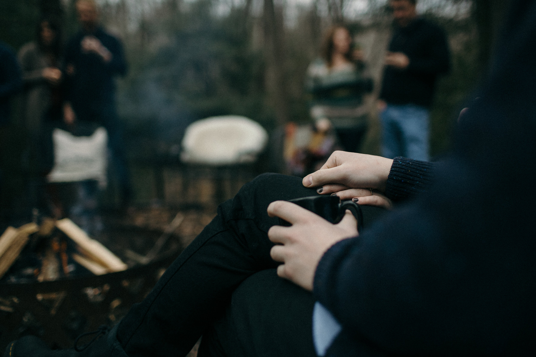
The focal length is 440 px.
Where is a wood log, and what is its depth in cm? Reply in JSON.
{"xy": [91, 247], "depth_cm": 180.1}
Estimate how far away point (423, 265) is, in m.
0.811
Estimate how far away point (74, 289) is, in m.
1.439
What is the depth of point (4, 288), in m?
1.395
